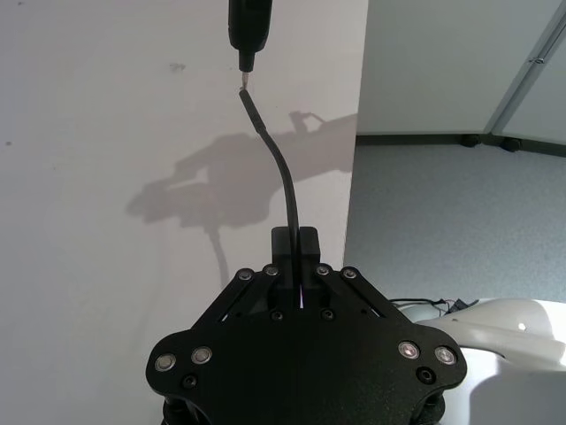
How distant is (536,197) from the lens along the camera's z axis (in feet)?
5.818

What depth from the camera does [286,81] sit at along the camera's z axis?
38.7 centimetres

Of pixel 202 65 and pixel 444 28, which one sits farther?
pixel 444 28

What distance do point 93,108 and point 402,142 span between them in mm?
1909

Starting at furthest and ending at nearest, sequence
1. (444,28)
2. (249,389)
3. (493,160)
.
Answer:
1. (493,160)
2. (444,28)
3. (249,389)

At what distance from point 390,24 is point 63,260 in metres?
1.542

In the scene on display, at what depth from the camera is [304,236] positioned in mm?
171

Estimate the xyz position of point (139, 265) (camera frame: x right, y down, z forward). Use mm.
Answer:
(-104, 37, 252)

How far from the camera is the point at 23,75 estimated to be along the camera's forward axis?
0.388 meters

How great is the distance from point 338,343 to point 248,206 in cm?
19.1

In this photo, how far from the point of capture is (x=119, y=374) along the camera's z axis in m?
0.211

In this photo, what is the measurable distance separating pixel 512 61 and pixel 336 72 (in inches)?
59.99

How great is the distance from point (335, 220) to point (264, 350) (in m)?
0.185

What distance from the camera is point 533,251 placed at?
62.42 inches

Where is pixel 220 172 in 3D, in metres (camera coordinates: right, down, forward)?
(-0.055, -0.037, 0.311)

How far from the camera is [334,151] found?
32.3 cm

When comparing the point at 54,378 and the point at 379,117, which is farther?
the point at 379,117

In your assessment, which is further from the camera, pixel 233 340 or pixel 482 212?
pixel 482 212

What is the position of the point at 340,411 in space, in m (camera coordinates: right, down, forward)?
(0.015, 0.051, 0.090)

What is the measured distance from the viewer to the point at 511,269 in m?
1.532

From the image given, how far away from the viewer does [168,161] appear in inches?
12.49

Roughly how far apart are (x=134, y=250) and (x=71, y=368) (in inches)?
3.36

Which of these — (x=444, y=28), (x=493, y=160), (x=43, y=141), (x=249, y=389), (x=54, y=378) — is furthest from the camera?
(x=493, y=160)
